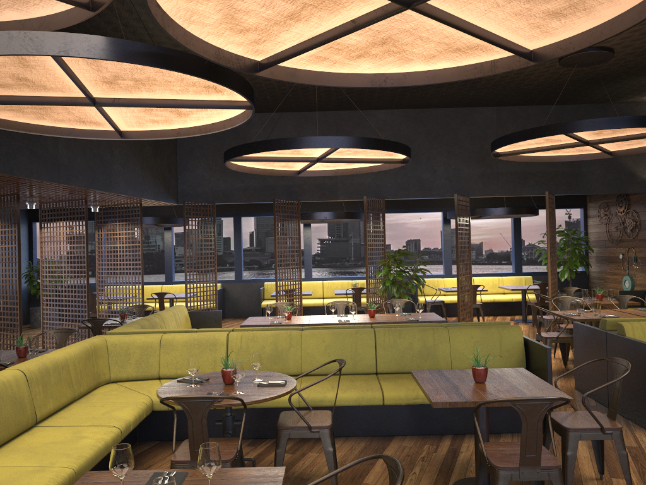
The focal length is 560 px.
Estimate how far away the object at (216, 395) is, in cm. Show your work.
Endpoints: (206, 395), (228, 394)
True size ≈ 14.7 cm
Size in the image = sqrt((228 - 206)^2 + (395 - 394)^2) = 22 px
Distance = focal length * true size / size in the image = 560 * 14.7 / 22 = 374.2 cm
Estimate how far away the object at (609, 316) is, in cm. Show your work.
Endpoints: (599, 316), (618, 316)
True size ≈ 24.4 cm
Size in the image = 618 - 599 = 19 px
Distance = focal length * true size / size in the image = 560 * 24.4 / 19 = 719.2 cm
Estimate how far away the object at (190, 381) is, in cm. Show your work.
Endpoints: (177, 380), (208, 380)
True size ≈ 24.0 cm
Size in the image = 208 - 177 = 31 px
Distance = focal length * true size / size in the image = 560 * 24.0 / 31 = 433.5 cm
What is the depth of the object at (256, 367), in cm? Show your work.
Endpoints: (255, 352), (256, 382)
True size ≈ 22.7 cm
Size in the image = sqrt((256 - 255)^2 + (382 - 352)^2) = 30 px
Distance = focal length * true size / size in the image = 560 * 22.7 / 30 = 423.7 cm
